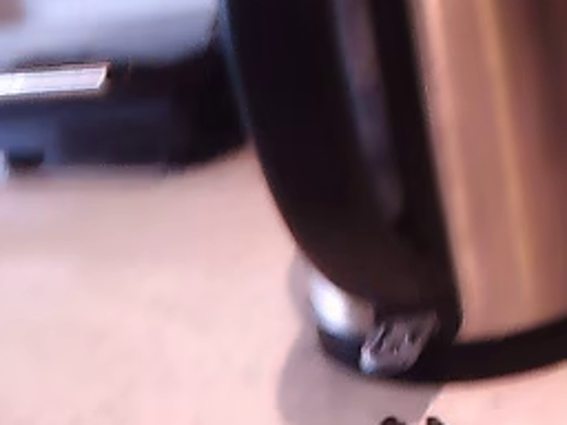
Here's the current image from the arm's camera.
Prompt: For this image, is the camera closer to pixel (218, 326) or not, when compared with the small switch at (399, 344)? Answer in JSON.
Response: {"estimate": false}

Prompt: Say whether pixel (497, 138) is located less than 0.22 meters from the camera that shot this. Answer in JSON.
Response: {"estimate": false}

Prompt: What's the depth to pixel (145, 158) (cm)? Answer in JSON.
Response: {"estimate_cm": 80.9}

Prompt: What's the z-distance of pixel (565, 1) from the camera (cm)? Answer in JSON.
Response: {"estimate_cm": 36.2}

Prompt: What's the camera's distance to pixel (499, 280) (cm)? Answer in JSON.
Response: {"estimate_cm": 37.1}

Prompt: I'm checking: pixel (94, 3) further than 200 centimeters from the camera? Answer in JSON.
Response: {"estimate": false}

